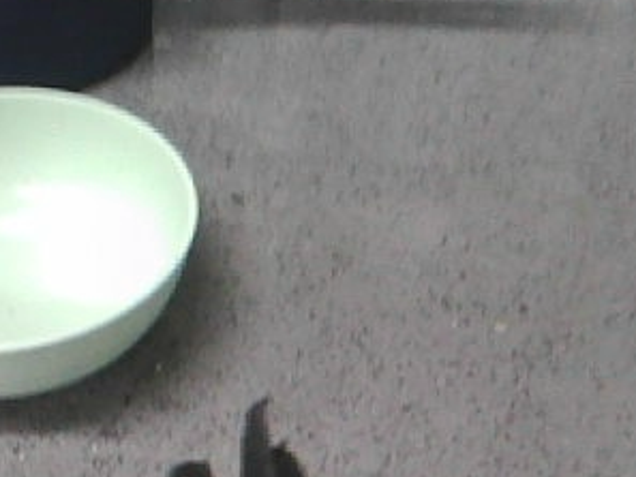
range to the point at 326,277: 16.6 inches.
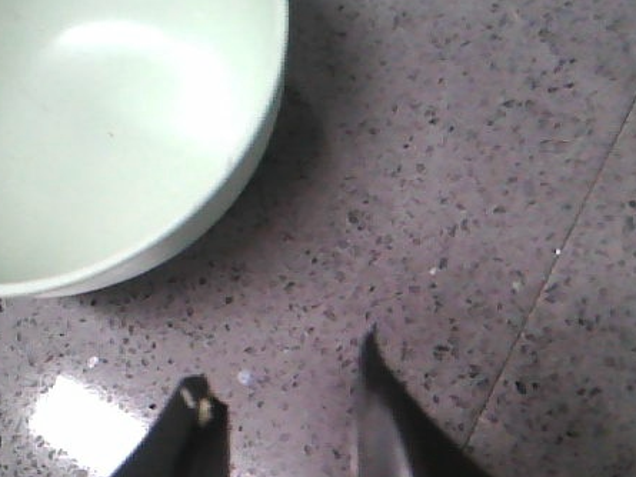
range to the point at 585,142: 8.3 inches.
